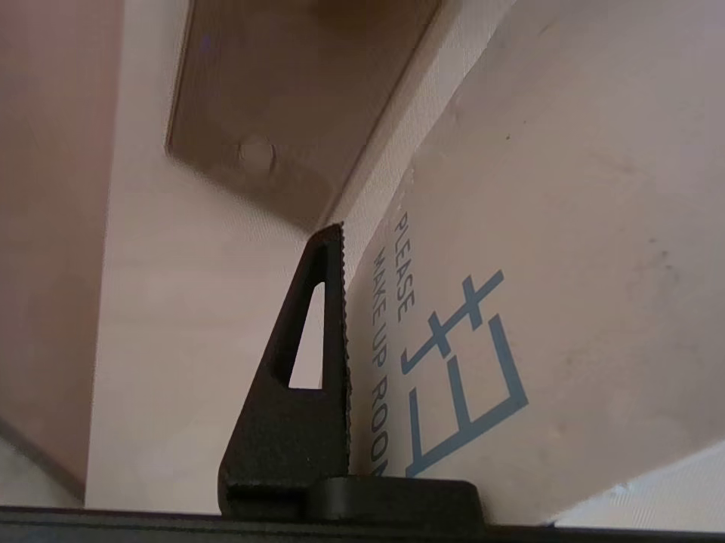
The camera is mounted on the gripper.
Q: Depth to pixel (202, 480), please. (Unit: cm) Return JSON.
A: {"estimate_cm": 36.9}
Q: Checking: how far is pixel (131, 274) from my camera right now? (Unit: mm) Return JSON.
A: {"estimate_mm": 244}
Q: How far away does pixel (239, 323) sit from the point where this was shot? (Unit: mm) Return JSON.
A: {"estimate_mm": 234}
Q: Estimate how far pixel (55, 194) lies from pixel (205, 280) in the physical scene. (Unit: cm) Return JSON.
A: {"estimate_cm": 24.3}
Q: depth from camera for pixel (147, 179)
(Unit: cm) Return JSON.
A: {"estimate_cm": 19.9}
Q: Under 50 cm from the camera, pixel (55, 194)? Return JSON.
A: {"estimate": true}
